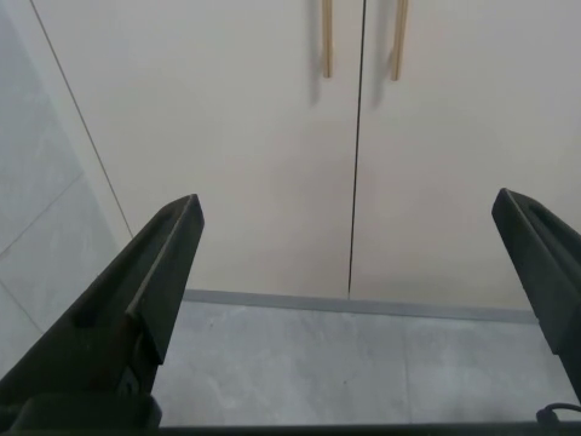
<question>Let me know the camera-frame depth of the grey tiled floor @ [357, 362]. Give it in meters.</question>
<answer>Close to 0.767 meters.</answer>
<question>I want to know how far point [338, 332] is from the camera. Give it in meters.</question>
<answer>About 0.825 meters from the camera.</answer>
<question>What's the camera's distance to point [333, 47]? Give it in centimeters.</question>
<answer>Roughly 47.4 centimeters from the viewpoint.</answer>
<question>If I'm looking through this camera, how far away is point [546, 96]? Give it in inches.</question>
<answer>Around 18.4 inches.</answer>
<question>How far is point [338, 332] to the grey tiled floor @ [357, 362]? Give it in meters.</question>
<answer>0.080 meters</answer>
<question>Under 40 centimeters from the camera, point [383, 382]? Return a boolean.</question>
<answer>false</answer>
